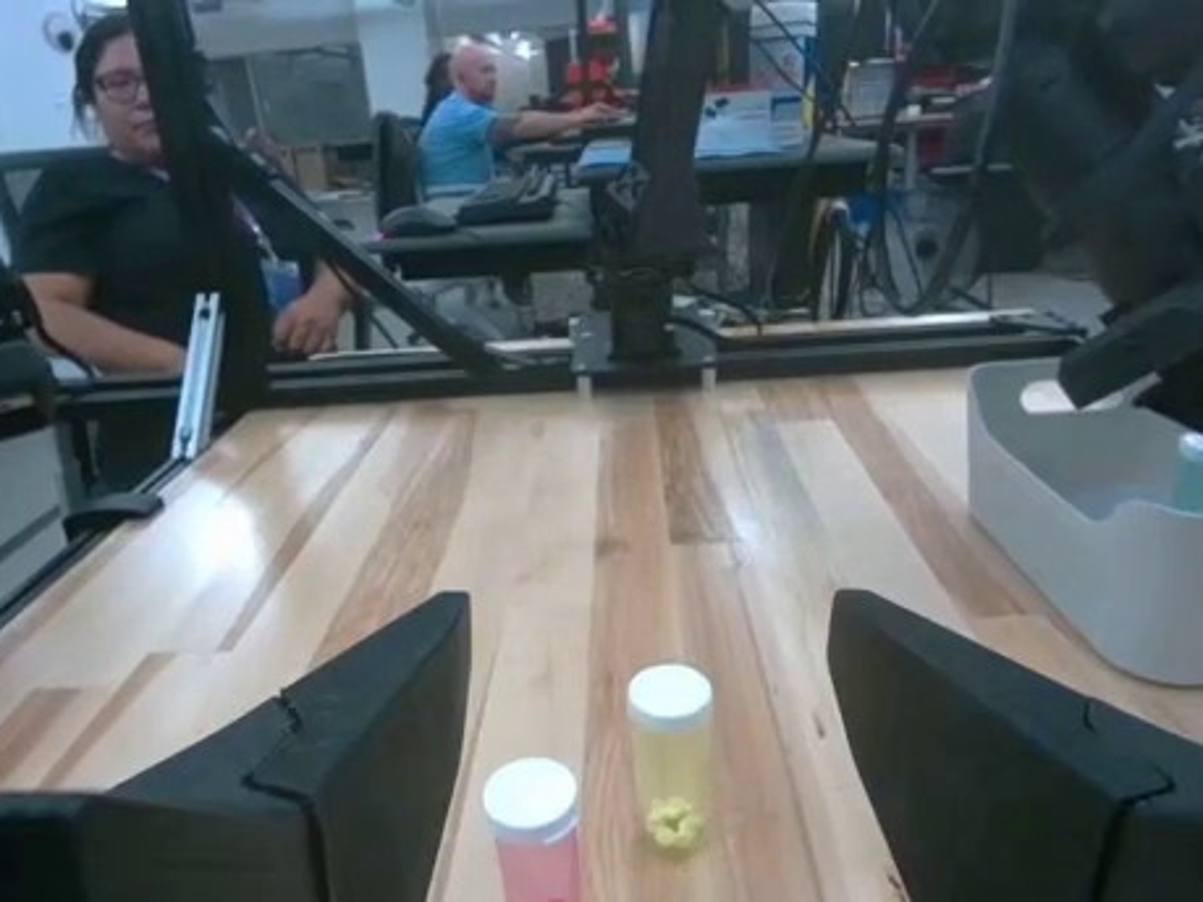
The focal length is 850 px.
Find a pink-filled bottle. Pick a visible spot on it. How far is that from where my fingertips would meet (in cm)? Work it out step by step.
Where the fingertips would meet: pixel (652, 620), depth ≈ 10.9 cm
Pink-filled bottle: pixel (530, 795), depth ≈ 23.5 cm
Ahead = object depth - fingertip depth = 23.5 - 10.9 = 12.6 cm
Right of the fingertips ≈ -2.1 cm
Down from the fingertips ≈ 7.0 cm
Total distance = √(ahead² + right² + down²) = √(12.6² + (-2.1)² + 7.0²) = 14.6 cm
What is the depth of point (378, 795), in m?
0.07
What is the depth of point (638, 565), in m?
0.47
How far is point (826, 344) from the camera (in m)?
0.76
